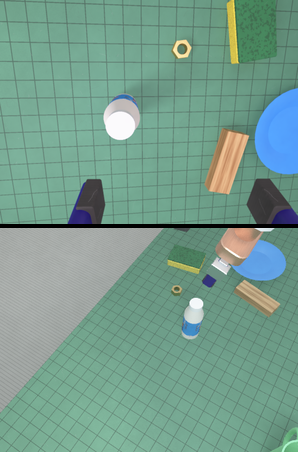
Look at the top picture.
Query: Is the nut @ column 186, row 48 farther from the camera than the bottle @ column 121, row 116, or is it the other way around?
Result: the nut
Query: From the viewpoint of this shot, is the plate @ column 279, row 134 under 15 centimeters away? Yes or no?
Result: no
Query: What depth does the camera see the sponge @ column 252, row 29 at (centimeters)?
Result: 27.4 centimeters
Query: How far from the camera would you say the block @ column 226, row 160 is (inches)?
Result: 12.7 inches
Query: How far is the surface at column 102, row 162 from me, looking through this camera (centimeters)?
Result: 32.0 centimeters
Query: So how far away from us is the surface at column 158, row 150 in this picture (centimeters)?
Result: 32.6 centimeters
